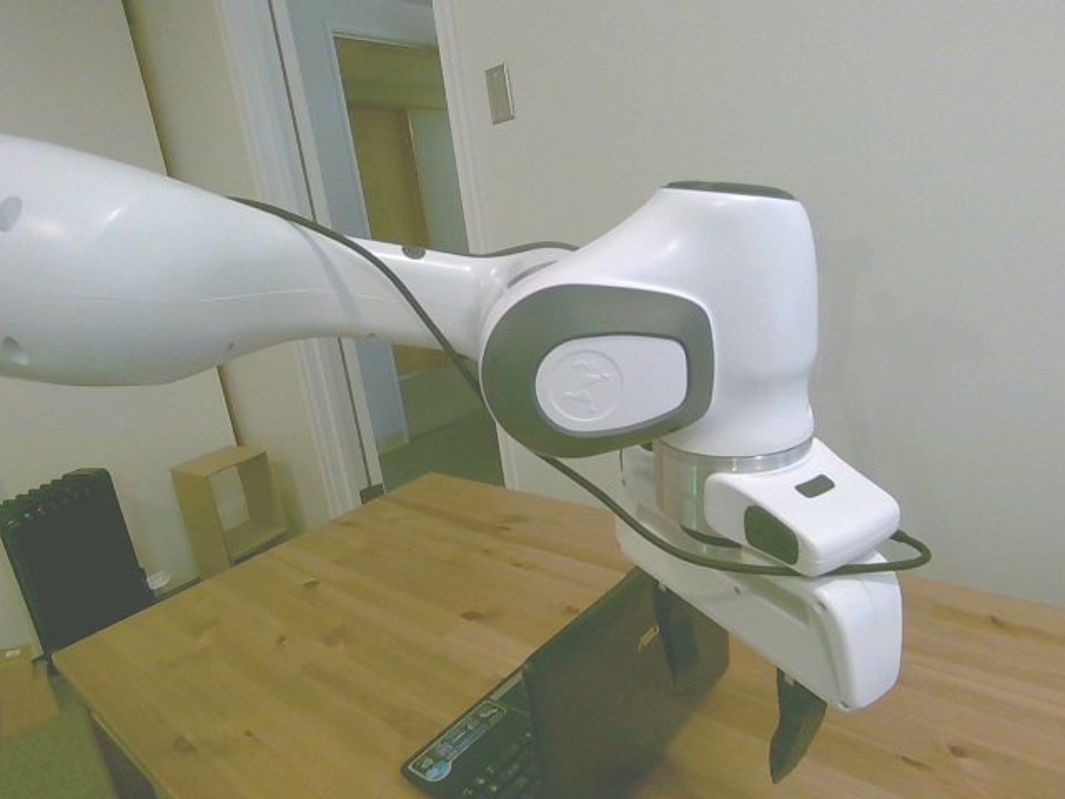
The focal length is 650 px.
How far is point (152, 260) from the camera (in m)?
0.28
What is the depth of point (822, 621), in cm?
31.4
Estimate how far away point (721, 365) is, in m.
0.31
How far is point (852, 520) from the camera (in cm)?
30.2
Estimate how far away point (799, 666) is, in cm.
33.6
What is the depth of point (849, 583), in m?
0.30
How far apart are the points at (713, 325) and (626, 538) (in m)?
0.20
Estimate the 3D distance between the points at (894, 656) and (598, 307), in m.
0.22
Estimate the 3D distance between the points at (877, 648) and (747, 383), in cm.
13.6
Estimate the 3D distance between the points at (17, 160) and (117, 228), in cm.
4.7
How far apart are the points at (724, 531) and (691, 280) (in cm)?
12.9
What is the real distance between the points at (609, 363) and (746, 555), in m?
0.13
